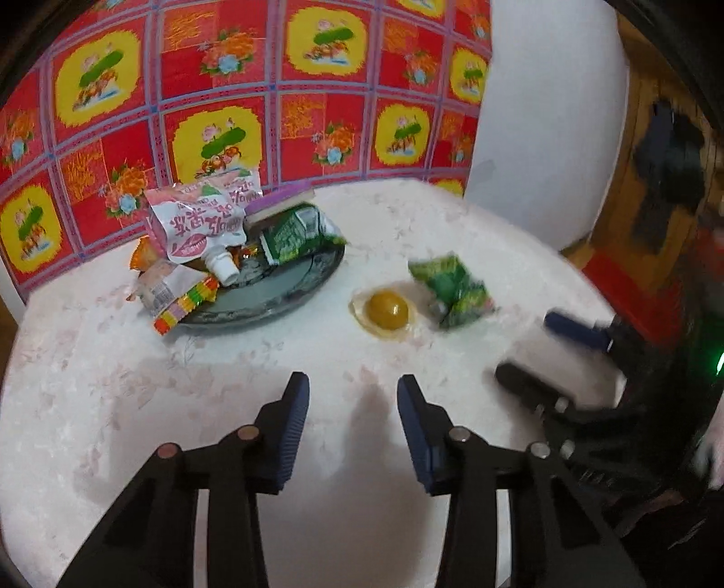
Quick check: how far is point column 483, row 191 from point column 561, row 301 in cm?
50.7
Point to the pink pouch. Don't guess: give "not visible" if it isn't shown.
column 203, row 221
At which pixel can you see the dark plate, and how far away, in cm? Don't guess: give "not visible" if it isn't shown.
column 288, row 294, 18.3 centimetres
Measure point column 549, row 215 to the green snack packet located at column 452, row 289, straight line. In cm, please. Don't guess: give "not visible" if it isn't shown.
120.9
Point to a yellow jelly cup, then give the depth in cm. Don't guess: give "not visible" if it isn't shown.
column 387, row 310, 17.0 centimetres
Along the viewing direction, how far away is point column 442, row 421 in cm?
8.4
